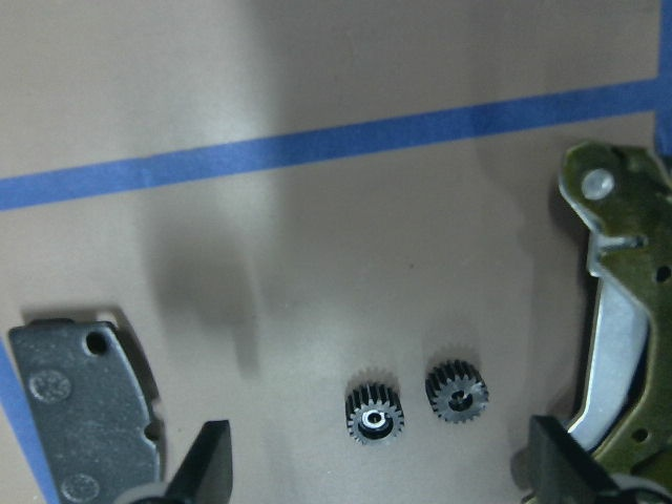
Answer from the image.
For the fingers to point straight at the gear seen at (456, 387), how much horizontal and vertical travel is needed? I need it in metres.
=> 0.030 m right and 0.006 m up
